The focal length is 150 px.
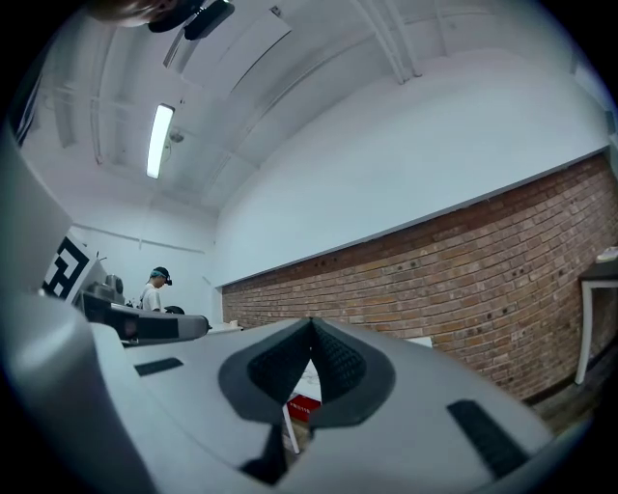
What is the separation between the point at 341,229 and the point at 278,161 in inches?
57.91

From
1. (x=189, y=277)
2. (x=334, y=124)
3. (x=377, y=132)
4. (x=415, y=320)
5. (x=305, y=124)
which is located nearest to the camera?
(x=415, y=320)

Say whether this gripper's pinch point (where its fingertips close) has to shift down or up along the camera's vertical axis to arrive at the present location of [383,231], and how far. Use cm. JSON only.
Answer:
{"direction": "up", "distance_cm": 14.2}

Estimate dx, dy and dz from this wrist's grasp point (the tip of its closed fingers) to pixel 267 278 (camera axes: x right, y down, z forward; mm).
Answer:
(-502, 336, 1576)

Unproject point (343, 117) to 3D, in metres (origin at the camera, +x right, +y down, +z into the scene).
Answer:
(0.340, -1.346, 1.219)

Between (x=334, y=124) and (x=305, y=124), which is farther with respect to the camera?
(x=305, y=124)

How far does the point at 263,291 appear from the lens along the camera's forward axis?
1.696 m

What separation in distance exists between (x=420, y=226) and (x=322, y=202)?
0.750m

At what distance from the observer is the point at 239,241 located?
6.751 feet

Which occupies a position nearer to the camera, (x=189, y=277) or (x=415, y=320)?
(x=415, y=320)

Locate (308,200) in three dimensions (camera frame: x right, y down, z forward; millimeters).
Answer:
(-19, -411, 1281)

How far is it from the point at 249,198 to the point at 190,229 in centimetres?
182.0

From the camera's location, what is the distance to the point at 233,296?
2.226 metres

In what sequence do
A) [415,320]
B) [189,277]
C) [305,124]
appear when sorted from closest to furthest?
1. [415,320]
2. [305,124]
3. [189,277]

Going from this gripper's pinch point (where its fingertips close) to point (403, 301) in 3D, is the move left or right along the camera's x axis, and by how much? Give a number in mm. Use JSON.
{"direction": "right", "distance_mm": 579}

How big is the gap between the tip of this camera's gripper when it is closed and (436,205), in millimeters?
925

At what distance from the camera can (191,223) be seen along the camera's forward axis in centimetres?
276.1

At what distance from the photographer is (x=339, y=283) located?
1.095 meters

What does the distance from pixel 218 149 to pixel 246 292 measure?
222.7 centimetres

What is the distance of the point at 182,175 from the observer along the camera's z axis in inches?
80.03

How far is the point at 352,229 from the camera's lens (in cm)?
95.7

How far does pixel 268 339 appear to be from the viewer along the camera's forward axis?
2.66 inches

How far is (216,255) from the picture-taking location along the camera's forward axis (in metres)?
2.738

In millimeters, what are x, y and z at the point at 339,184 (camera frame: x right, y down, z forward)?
(227, -483, 1095)

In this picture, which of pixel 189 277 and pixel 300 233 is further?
pixel 189 277

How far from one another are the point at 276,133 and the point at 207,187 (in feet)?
5.926

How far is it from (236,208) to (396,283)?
8.752ft
